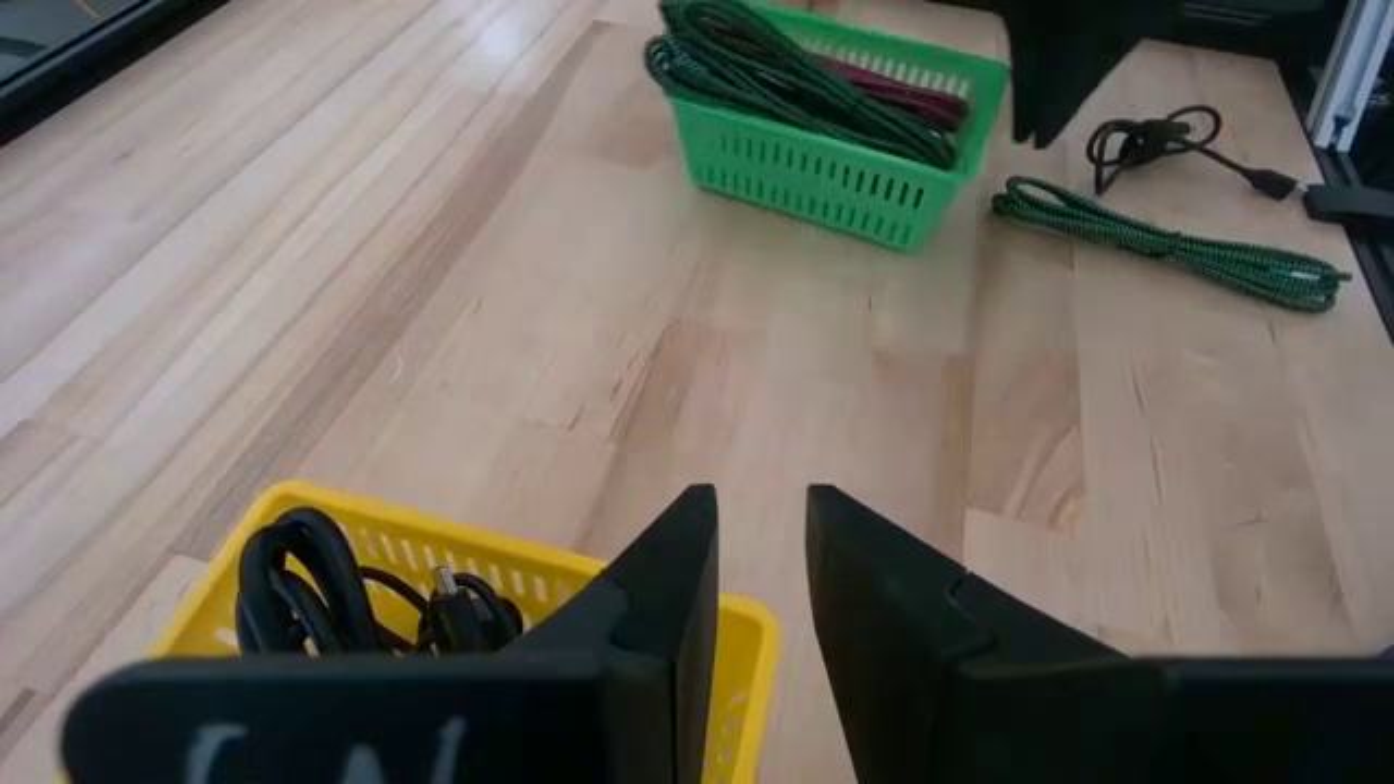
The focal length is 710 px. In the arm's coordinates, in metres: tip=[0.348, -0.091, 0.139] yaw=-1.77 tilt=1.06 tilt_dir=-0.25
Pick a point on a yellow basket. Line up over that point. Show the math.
Yellow basket: at (404, 541)
Spot straight below the gripper: (698, 760)
Offset right in the picture ≈ -0.090 m
Offset up in the picture ≈ 0.044 m
Picture right, in the arm's axes = (cos(yaw), sin(yaw)) = (cos(-1.77), sin(-1.77)) = (-0.198, -0.980)
Picture up, in the arm's axes = (-sin(yaw), cos(yaw)) = (0.980, -0.198)
Move = offset right · picture right + offset up · picture up = -0.090 · (-0.198, -0.980) + 0.044 · (0.980, -0.198) = (0.061, 0.079) m
Goal = tip + move = (0.348, -0.091) + (0.061, 0.079) = (0.409, -0.012) m
Length of the move = √(0.061² + 0.079²) = 0.100 m
Lined up to begin with (within 0.02 m)? 0.100 ≥ 0.02, so no
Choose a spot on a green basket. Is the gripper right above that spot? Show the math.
Green basket: at (844, 186)
Spot straight below the gripper: (698, 760)
Offset right in the picture ≈ 0.065 m
Offset up in the picture ≈ 0.245 m
Picture right, in the arm's axes = (cos(yaw), sin(yaw)) = (cos(-1.77), sin(-1.77)) = (-0.198, -0.980)
Picture up, in the arm's axes = (-sin(yaw), cos(yaw)) = (0.980, -0.198)
Move = offset right · picture right + offset up · picture up = 0.065 · (-0.198, -0.980) + 0.245 · (0.980, -0.198) = (0.227, -0.112) m
Goal = tip + move = (0.348, -0.091) + (0.227, -0.112) = (0.575, -0.203) m
Length of the move = √(0.227² + (-0.112)²) = 0.253 m
Lined up (within 0.02 m)? 0.253 ≥ 0.02, so no
